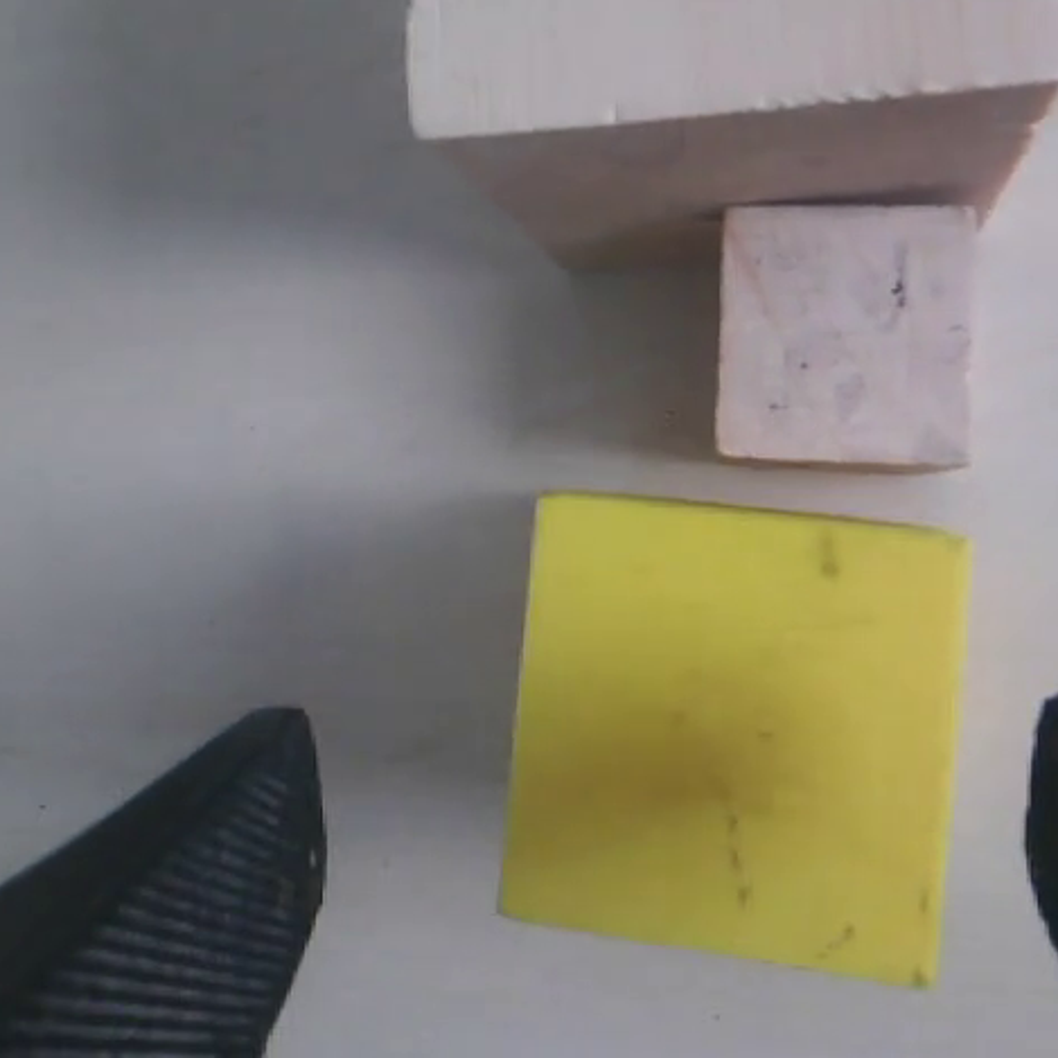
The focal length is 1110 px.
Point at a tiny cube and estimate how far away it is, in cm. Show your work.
Pixel: (842, 301)
Opposite edges: (842, 464), (848, 209)
Size in the image = sqrt((848 - 842)**2 + (464 - 209)**2) = 255 px
Actual size ~ 3.9 cm
Distance = focal length * actual size / size in the image = 1110 * 3.9 / 255 = 17.0 cm
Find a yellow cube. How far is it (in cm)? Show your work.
Pixel: (743, 673)
Opposite edges: (716, 951), (760, 511)
Size in the image = sqrt((760 - 716)**2 + (951 - 511)**2) = 442 px
Actual size ~ 6.0 cm
Distance = focal length * actual size / size in the image = 1110 * 6.0 / 442 = 15.1 cm
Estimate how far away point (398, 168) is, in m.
0.23
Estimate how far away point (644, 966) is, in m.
0.21
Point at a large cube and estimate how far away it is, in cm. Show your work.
Pixel: (623, 109)
Opposite edges: (413, 119), (1038, 119)
Size in the image = 1038 - 413 = 625 px
Actual size ~ 7.9 cm
Distance = focal length * actual size / size in the image = 1110 * 7.9 / 625 = 14.0 cm
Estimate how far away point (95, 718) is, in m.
0.23
